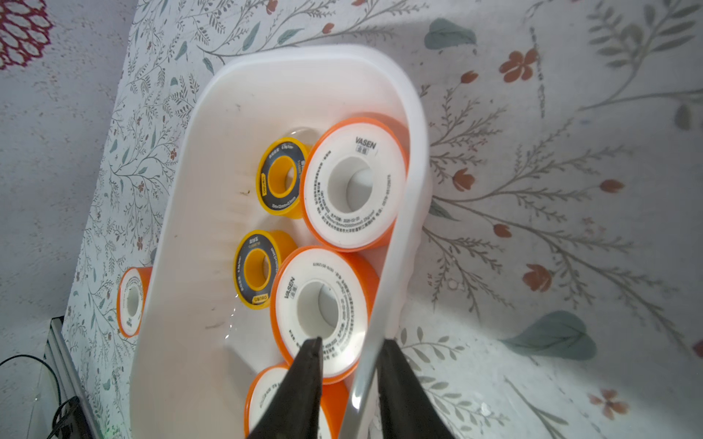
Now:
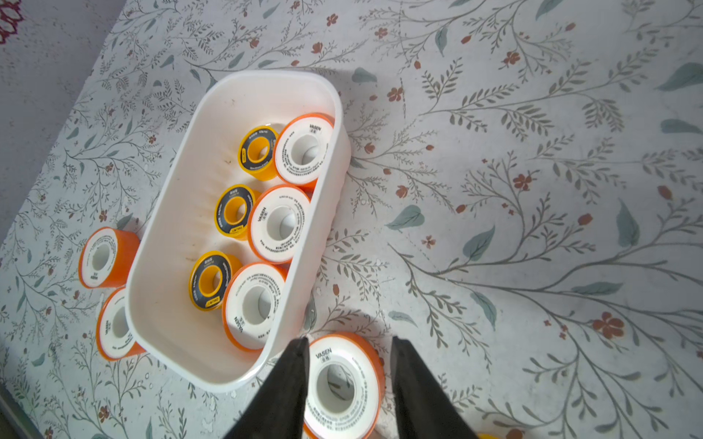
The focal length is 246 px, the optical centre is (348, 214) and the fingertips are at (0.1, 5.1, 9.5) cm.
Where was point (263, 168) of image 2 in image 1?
[289, 209]
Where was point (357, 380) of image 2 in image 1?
out of view
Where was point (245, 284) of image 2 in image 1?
[270, 393]
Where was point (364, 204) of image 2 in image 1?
[455, 290]
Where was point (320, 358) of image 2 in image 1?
out of view
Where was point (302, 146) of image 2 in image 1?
[345, 172]
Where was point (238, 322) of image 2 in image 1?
out of view
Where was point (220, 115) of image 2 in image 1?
[223, 130]
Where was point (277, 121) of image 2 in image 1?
[309, 125]
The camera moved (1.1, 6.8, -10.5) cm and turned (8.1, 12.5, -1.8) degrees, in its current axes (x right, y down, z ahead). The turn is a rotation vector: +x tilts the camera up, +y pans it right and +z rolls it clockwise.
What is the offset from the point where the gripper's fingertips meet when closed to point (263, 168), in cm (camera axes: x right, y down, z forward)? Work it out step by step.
Same point in image 1: (289, 209)
Lens distortion: small
Corrected for the turn = (289, 209) rotated by (-8.1, -12.5, 1.8) degrees = (227, 242)
Parallax in y = 242 - 168 = 74 px
Pixels from centre = 242 - 214 = 28 px
Depth = (focal length × move down - pixels from centre × move ahead) / parallax = (246 × 6.8 - 28 × (-10.5)) / 74 = (1672.8 - (-294)) / 74 = 1966.8 / 74 = 26.6 cm
Right of the camera ≈ -9.1 cm
Down from the camera ≈ -4.6 cm
From the fingertips = (right, down, depth) - fingertips = (-9.1, -4.6, 26.6) - (0.1, 5.1, 9.5) = (-9.2, -9.7, 17.1) cm
Between the fingers? no
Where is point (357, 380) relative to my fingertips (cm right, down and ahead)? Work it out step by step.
Same point in image 1: out of view, so can't triangulate
Depth by eye ≈ 18.7 cm
Right of the camera ≈ 0.7 cm
Down from the camera ≈ 11.8 cm
From the fingertips = (right, down, depth) - fingertips = (0.7, 11.8, 18.7) - (0.1, 5.1, 9.5) = (0.6, 6.7, 9.2) cm
Between the fingers? no
